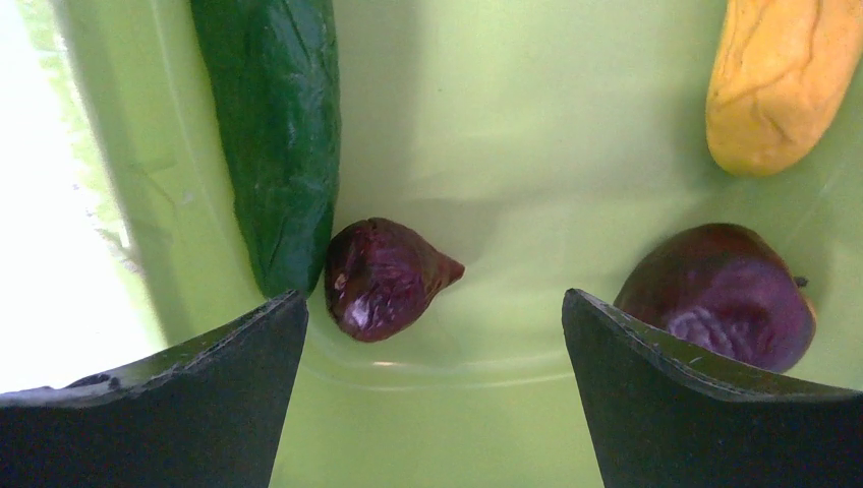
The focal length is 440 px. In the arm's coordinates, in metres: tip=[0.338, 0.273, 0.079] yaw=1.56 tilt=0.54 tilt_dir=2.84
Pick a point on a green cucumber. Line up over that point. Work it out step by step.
Green cucumber: pixel (280, 122)
Where the gripper would land: (420, 260)
Offset right in the image ≈ -0.047 m
Offset up in the image ≈ 0.057 m
Image right, in the arm's axes = (cos(yaw), sin(yaw)) = (cos(1.56), sin(1.56)) = (0.011, 1.000)
Image up, in the arm's axes = (-sin(yaw), cos(yaw)) = (-1.000, 0.011)
Move = offset right · image right + offset up · image up = -0.047 · (0.011, 1.000) + 0.057 · (-1.000, 0.011) = (-0.058, -0.046) m
Goal = tip + move = (0.338, 0.273) + (-0.058, -0.046) = (0.280, 0.227) m
Length of the move = √((-0.058)² + (-0.046)²) = 0.074 m
Lined up already (within 0.02 m)? 0.074 ≥ 0.02, so no
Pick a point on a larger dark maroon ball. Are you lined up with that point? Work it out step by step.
Larger dark maroon ball: pixel (723, 295)
Where the gripper would land: (420, 260)
Offset right in the image ≈ 0.121 m
Offset up in the image ≈ -0.013 m
Image right, in the arm's axes = (cos(yaw), sin(yaw)) = (cos(1.56), sin(1.56)) = (0.011, 1.000)
Image up, in the arm's axes = (-sin(yaw), cos(yaw)) = (-1.000, 0.011)
Move = offset right · image right + offset up · image up = 0.121 · (0.011, 1.000) + (-0.013) · (-1.000, 0.011) = (0.014, 0.121) m
Goal = tip + move = (0.338, 0.273) + (0.014, 0.121) = (0.352, 0.394) m
Length of the move = √(0.014² + 0.121²) = 0.122 m
Lined up (within 0.02 m)? 0.122 ≥ 0.02, so no
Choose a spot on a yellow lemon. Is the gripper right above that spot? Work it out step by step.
Yellow lemon: pixel (779, 76)
Where the gripper would land: (420, 260)
Offset right in the image ≈ 0.136 m
Offset up in the image ≈ 0.071 m
Image right, in the arm's axes = (cos(yaw), sin(yaw)) = (cos(1.56), sin(1.56)) = (0.011, 1.000)
Image up, in the arm's axes = (-sin(yaw), cos(yaw)) = (-1.000, 0.011)
Move = offset right · image right + offset up · image up = 0.136 · (0.011, 1.000) + 0.071 · (-1.000, 0.011) = (-0.070, 0.137) m
Goal = tip + move = (0.338, 0.273) + (-0.070, 0.137) = (0.268, 0.410) m
Length of the move = √((-0.070)² + 0.137²) = 0.154 m
Lined up (within 0.02 m)? 0.154 ≥ 0.02, so no
